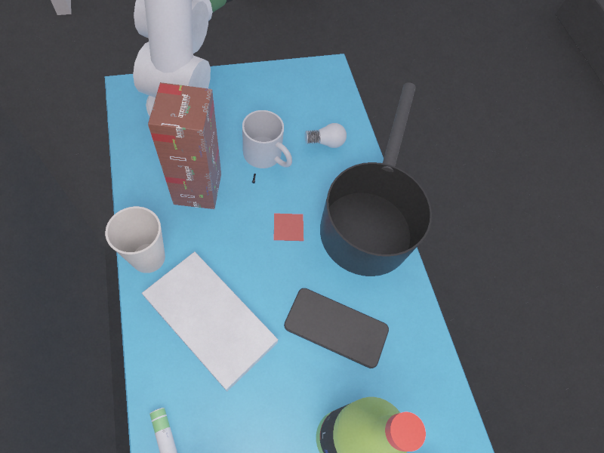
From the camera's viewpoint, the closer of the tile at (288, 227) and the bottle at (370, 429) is the bottle.
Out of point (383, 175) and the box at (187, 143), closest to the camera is the box at (187, 143).
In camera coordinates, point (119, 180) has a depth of 78.6 centimetres.
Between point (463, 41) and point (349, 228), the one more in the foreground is point (349, 228).
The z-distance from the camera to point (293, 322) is 69.7 centimetres.
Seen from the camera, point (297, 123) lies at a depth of 88.3 centimetres.
